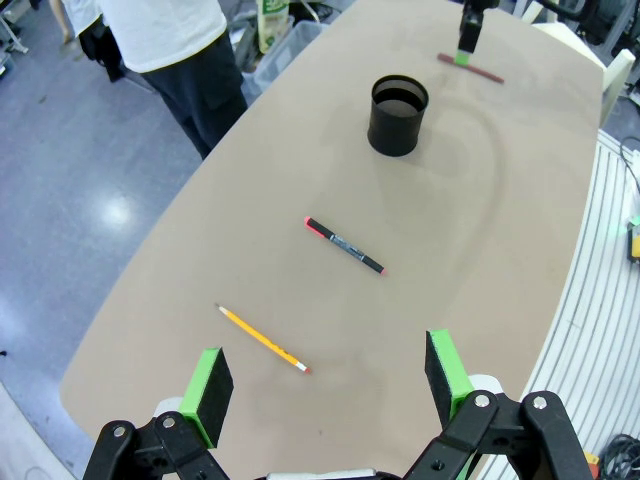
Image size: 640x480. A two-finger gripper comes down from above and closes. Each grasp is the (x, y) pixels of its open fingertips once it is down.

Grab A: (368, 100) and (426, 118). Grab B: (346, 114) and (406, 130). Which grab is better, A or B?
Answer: A

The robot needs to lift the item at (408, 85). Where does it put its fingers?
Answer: [[368, 104], [427, 115]]

